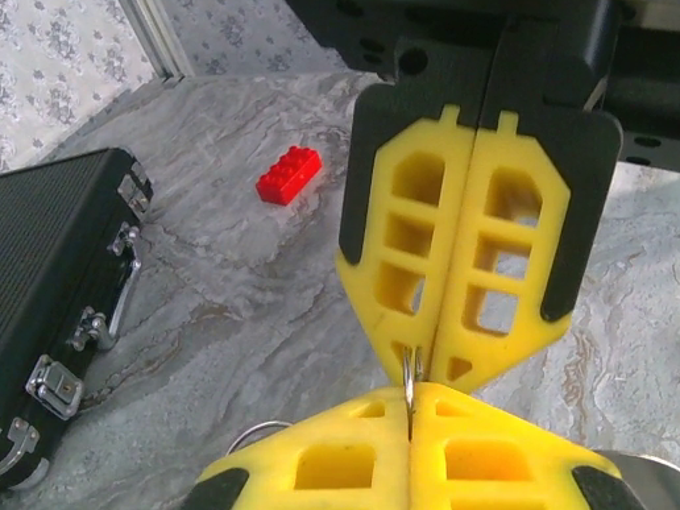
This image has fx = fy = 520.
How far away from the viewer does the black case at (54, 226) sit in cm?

40.0 cm.

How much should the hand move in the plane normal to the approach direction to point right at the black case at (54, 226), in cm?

27.4 cm to the left; 10.4 cm down.

